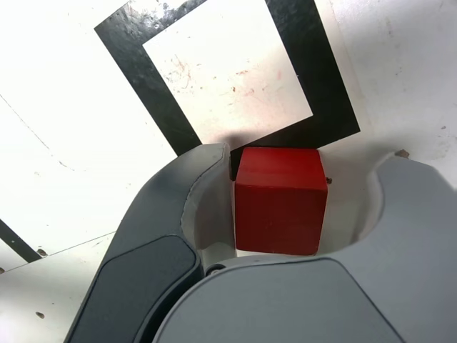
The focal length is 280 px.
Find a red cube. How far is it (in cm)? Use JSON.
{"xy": [280, 204], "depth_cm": 12.1}
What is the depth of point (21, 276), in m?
0.259
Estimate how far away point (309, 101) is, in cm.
13.9
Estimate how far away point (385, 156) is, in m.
0.146
